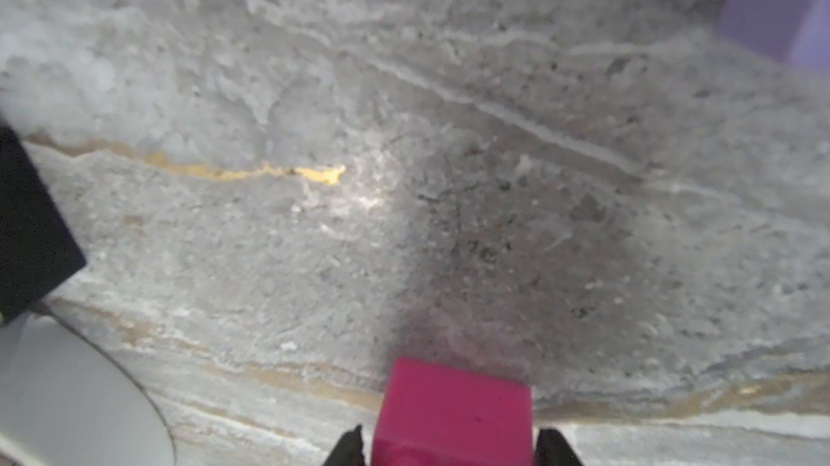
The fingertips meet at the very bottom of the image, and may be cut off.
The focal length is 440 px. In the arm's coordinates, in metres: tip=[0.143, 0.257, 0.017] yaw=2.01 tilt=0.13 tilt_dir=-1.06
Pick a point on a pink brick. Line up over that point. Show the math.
Pink brick: at (451, 461)
Spot straight below the gripper: (457, 457)
Gap right in the image: about 0.000 m
Gap up in the image: about 0.009 m
Image right, in the arm's axes = (cos(yaw), sin(yaw)) = (cos(2.01), sin(2.01)) = (-0.425, 0.905)
Image up, in the arm's axes = (-sin(yaw), cos(yaw)) = (-0.905, -0.425)
Move = gap right * image right + gap up * image up = 0.000 * (-0.425, 0.905) + 0.009 * (-0.905, -0.425) = (-0.008, -0.004) m
Goal = tip + move = (0.143, 0.257) + (-0.008, -0.004) = (0.135, 0.253) m
Distance to move = sqrt((-0.008)^2 + (-0.004)^2) = 0.009 m
Lined up already (within 0.02 m)? 0.009 < 0.02, so yes
